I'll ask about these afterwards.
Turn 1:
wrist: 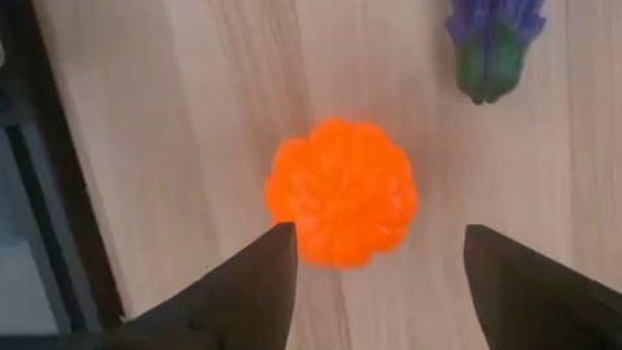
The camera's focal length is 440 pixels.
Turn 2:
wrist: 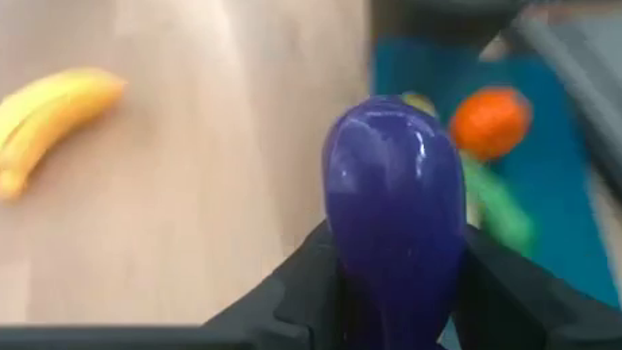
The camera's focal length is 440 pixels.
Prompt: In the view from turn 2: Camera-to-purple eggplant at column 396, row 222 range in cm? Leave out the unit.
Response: 7.6

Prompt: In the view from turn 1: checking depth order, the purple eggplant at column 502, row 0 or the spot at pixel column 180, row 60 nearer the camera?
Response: purple eggplant at column 502, row 0

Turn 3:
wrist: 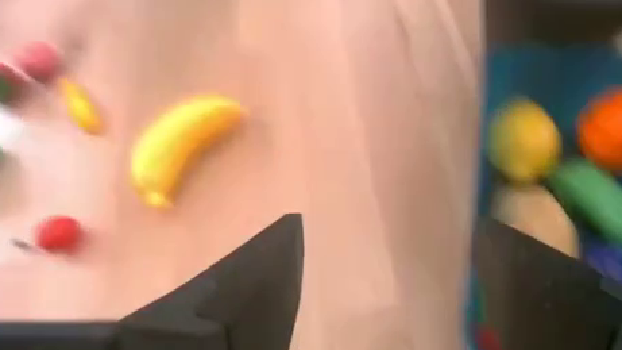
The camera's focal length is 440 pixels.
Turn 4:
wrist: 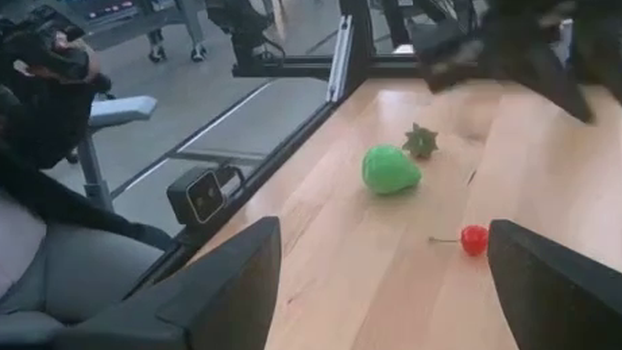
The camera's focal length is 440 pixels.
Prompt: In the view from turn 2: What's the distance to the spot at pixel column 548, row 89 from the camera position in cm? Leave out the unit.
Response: 28.6

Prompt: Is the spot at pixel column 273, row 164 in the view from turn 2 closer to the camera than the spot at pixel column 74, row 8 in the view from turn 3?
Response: yes

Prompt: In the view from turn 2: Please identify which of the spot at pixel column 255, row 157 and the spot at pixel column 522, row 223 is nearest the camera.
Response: spot at pixel column 522, row 223

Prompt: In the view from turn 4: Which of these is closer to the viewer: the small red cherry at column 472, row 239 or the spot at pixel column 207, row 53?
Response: small red cherry at column 472, row 239

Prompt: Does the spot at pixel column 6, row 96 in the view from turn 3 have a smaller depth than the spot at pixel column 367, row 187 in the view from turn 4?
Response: yes

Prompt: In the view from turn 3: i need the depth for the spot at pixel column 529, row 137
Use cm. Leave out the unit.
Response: 24.9

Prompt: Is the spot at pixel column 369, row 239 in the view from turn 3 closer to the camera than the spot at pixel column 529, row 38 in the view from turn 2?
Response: yes

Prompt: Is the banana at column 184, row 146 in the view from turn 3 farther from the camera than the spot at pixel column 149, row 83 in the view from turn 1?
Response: yes

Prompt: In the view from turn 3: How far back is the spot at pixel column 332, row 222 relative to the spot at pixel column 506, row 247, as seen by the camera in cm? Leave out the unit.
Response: 20.6

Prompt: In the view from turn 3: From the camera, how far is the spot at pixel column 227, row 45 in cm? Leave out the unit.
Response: 39.5

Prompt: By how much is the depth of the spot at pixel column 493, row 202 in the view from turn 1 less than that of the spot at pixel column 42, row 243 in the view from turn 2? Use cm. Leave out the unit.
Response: 9.9

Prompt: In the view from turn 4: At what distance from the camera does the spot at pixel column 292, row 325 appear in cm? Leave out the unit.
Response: 33.7

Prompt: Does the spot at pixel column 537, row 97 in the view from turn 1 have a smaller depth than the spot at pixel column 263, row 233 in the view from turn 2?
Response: yes

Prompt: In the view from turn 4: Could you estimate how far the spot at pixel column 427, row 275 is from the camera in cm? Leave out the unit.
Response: 35.1

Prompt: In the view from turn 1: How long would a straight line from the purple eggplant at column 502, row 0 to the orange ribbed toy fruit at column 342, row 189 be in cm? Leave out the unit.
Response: 7.3

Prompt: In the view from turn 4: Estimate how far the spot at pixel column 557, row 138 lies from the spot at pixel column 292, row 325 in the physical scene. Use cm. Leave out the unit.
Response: 37.6

